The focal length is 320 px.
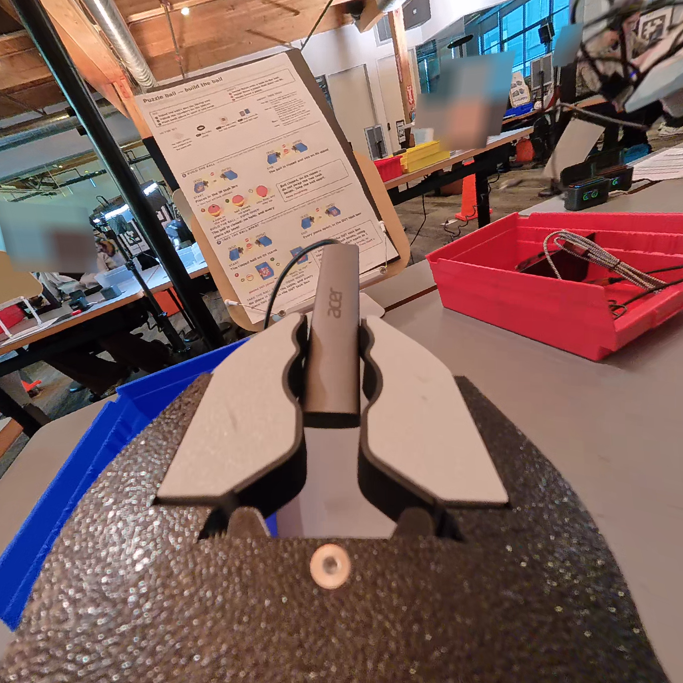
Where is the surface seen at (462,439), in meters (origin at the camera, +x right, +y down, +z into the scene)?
(0.028, 0.022, 0.075)

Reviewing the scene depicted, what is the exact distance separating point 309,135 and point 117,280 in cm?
175.9

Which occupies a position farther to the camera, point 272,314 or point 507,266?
point 507,266

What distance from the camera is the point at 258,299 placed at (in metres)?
0.52

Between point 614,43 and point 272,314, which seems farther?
point 272,314

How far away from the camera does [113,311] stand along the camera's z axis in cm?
169.4

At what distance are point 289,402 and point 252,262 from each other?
0.49m

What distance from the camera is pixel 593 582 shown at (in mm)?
52

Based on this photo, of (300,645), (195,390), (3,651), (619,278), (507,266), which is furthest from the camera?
(507,266)

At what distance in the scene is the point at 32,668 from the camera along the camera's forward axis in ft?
0.13

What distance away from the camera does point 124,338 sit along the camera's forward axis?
1968 millimetres

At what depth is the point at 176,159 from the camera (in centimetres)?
53.0

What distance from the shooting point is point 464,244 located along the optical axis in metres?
0.59

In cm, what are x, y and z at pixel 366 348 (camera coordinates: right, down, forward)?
(0.8, 0.2, 11.4)

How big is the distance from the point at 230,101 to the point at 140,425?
56.3 cm

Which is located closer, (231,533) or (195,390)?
(231,533)

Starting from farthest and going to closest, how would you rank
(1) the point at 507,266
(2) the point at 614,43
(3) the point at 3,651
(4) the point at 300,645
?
(1) the point at 507,266
(3) the point at 3,651
(2) the point at 614,43
(4) the point at 300,645

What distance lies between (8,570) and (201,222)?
1.537ft

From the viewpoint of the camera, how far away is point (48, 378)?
3.09 metres

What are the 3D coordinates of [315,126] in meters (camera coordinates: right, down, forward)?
(-0.049, -0.383, 0.578)

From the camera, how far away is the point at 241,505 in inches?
2.47

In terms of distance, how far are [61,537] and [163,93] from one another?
718 mm

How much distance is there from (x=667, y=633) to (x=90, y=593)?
304mm
